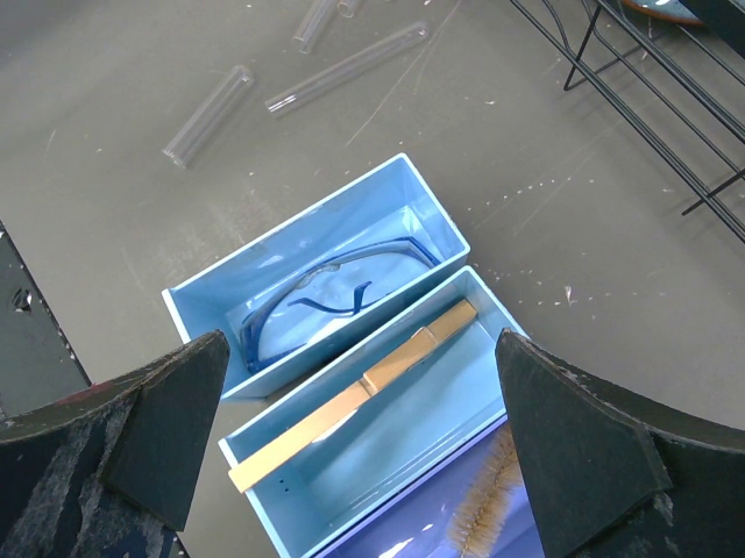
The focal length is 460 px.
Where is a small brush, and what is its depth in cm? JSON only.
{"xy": [480, 516], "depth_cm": 24.3}
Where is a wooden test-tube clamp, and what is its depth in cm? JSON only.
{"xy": [288, 444], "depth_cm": 24.2}
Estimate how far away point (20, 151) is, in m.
0.401
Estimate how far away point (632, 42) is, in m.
0.353
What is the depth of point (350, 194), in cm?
28.2
